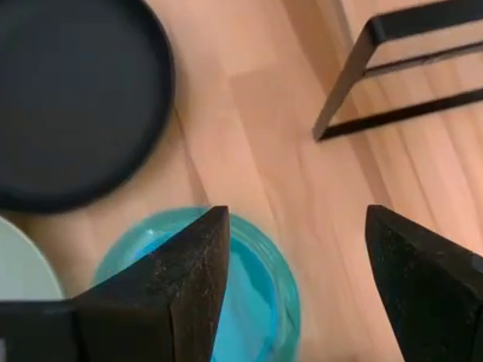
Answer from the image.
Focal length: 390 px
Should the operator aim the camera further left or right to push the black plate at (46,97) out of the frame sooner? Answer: right
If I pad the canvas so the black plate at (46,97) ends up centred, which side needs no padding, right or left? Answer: right
